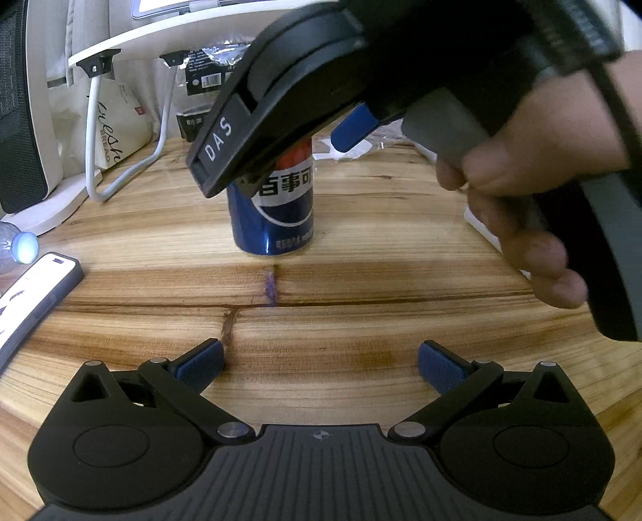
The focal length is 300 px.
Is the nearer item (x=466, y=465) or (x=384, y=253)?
(x=466, y=465)

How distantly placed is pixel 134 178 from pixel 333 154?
313 millimetres

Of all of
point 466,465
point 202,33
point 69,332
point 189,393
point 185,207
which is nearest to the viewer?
point 466,465

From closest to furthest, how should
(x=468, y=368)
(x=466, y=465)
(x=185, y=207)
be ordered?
(x=466, y=465)
(x=468, y=368)
(x=185, y=207)

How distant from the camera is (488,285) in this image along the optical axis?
199mm

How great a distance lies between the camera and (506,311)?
7.01 inches

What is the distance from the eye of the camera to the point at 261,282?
0.201 m

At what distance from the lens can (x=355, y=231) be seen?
0.255 metres

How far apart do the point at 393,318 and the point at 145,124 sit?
714 mm

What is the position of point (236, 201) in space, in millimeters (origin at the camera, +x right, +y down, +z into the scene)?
(-56, -46, 190)

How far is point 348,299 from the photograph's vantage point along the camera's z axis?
0.189 meters

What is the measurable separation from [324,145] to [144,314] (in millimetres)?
317

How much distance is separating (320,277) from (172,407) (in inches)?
5.85

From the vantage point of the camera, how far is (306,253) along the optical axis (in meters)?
0.229

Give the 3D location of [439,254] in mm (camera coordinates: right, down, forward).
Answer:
(96, -13, 230)

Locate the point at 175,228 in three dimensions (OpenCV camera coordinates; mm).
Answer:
(-139, -41, 263)

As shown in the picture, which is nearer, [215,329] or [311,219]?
[215,329]

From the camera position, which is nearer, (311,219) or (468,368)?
(468,368)

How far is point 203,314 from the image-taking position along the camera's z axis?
0.177 meters

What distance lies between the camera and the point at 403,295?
0.193 metres

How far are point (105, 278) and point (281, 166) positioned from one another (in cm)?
17.2

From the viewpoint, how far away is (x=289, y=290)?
0.642 feet

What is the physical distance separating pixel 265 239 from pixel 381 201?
0.150 meters
